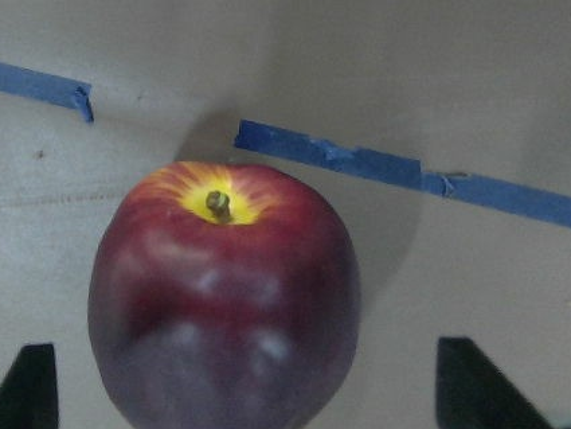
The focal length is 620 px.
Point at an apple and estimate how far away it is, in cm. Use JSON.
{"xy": [225, 296], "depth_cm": 15.1}
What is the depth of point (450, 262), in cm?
20.6
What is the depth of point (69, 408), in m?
0.24
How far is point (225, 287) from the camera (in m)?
0.15
